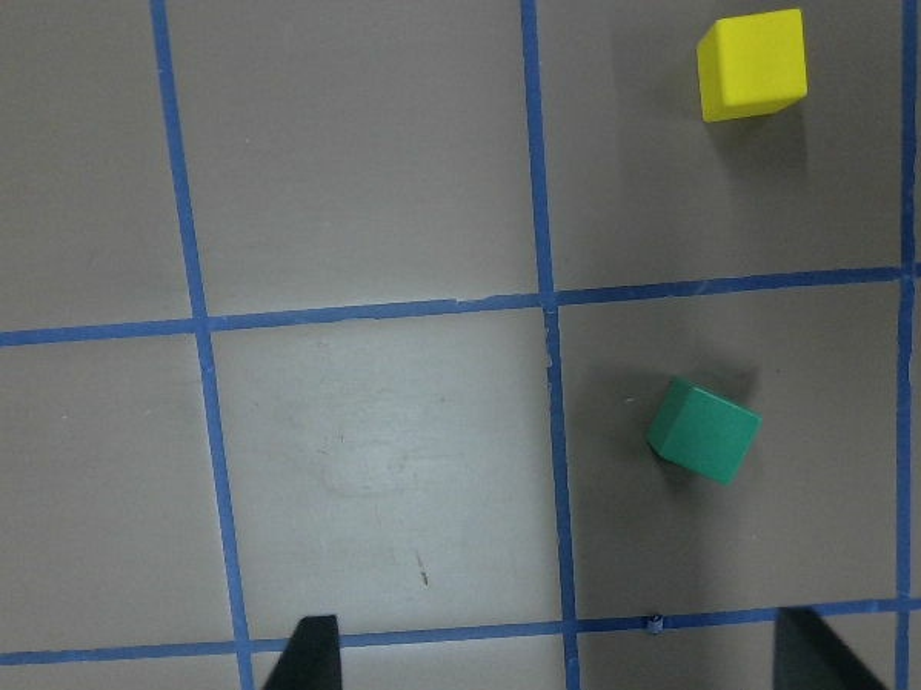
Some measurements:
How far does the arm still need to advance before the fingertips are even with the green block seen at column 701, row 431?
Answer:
28.7 cm
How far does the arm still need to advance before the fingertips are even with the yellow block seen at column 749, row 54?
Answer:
28.2 cm
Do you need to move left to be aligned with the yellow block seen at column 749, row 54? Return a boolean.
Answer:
false
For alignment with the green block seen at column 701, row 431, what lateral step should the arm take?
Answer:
right by 11.4 cm
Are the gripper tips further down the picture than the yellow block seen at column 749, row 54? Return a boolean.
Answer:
true
